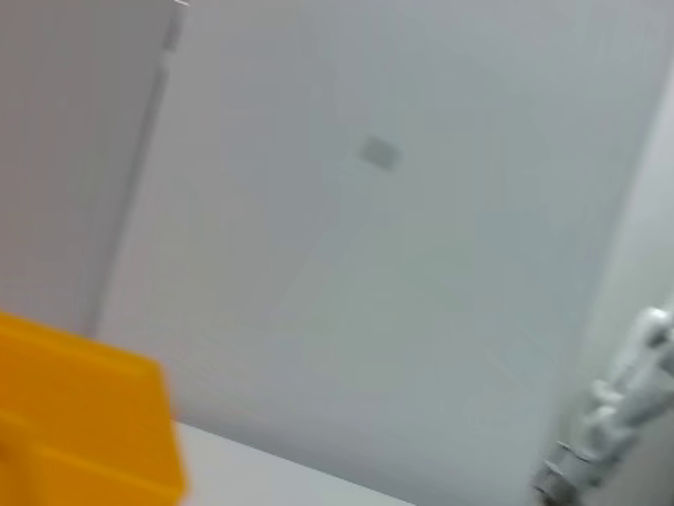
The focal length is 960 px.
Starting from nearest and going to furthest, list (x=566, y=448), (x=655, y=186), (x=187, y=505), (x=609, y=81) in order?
1. (x=187, y=505)
2. (x=609, y=81)
3. (x=566, y=448)
4. (x=655, y=186)

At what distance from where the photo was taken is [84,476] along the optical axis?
0.503 meters

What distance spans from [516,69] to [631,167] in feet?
0.397

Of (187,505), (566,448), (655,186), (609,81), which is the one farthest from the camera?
(655,186)

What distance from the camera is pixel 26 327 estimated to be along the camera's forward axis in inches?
20.25

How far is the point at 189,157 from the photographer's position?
82.5 cm

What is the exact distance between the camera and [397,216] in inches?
31.47

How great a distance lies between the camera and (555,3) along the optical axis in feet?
2.525

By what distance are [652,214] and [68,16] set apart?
6.472 feet

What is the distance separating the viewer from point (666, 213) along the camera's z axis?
7.802ft

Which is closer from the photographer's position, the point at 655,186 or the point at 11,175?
the point at 11,175

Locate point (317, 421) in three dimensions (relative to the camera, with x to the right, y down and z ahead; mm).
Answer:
(-16, 144, 820)

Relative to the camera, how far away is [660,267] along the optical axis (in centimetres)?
239.0

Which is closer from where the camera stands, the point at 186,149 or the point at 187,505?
the point at 187,505

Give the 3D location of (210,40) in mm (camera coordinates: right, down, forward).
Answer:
(-105, -176, 815)

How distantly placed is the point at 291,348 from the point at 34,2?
0.342 m

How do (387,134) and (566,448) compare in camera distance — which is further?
(566,448)

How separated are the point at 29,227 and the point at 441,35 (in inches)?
13.87

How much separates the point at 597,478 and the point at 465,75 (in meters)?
1.366

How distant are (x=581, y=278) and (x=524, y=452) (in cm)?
15.2

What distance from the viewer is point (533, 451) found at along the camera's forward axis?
2.595ft

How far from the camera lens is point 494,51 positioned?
2.556ft

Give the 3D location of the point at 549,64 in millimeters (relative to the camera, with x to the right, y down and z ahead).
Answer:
(169, -150, 773)
